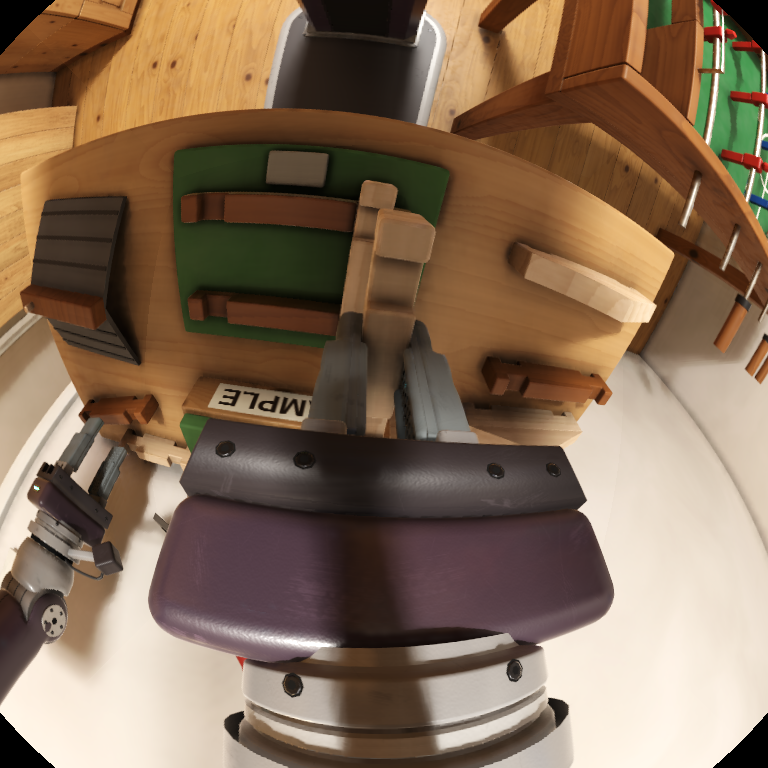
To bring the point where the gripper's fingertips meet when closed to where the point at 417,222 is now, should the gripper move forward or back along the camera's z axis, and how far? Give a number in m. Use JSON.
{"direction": "back", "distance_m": 0.056}

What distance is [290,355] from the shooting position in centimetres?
27.8

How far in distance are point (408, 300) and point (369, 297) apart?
1.6 centimetres

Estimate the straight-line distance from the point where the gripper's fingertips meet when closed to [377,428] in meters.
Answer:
0.050

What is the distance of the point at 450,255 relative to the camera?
8.70 inches

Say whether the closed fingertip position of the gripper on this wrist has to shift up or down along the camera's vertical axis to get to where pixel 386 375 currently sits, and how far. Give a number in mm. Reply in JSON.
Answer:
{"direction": "down", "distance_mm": 18}

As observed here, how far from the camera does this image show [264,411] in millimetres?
272

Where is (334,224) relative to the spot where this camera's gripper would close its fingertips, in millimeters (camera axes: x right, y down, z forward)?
(-29, -78, 20)

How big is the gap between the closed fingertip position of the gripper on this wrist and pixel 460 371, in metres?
0.164

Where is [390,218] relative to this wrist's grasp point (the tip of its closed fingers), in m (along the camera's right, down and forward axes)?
(0.004, -0.035, -0.058)

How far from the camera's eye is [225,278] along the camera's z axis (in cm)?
20.7

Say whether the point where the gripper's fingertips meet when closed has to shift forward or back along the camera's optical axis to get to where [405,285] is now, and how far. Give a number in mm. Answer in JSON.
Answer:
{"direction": "back", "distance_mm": 35}

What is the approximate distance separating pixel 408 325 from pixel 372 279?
0.023m

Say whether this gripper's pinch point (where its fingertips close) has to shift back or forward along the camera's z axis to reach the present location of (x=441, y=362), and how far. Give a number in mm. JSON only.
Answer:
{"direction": "back", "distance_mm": 35}

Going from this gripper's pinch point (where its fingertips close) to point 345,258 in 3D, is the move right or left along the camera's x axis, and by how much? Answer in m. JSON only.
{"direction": "left", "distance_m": 0.026}

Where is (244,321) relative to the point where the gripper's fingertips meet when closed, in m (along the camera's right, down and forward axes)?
(-0.105, -0.026, 0.061)

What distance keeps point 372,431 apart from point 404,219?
11.3 cm

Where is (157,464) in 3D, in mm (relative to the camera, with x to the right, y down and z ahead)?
(-354, 126, 373)

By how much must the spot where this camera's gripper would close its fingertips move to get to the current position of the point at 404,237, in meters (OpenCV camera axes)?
(0.009, -0.029, -0.055)

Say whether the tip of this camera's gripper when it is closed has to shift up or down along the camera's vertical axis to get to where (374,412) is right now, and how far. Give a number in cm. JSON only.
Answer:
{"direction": "down", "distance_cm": 3.6}
